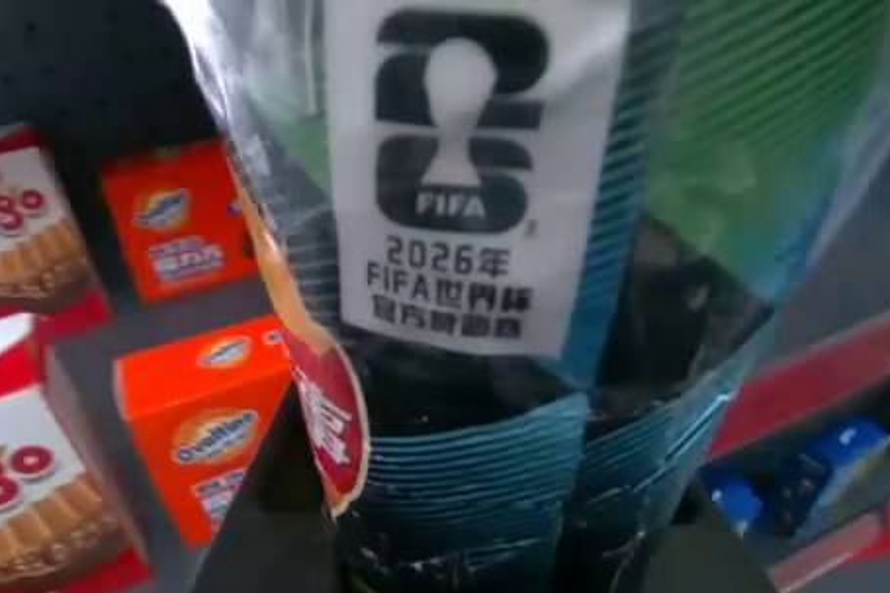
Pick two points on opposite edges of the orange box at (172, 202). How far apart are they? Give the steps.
Actual span ≈ 9.8 cm
Endpoints: (158, 151), (197, 288)
Span in the image = √((197 − 158)² + (288 − 151)²) = 142 px
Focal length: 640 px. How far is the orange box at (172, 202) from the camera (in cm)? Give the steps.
Depth = focal length × actual span / span in the image = 640 × 9.8 / 142 = 44.2 cm
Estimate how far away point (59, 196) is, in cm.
39.8
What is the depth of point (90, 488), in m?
0.254
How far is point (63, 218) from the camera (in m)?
0.405
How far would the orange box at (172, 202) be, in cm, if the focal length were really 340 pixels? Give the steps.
Depth = focal length × actual span / span in the image = 340 × 9.8 / 142 = 23.5 cm
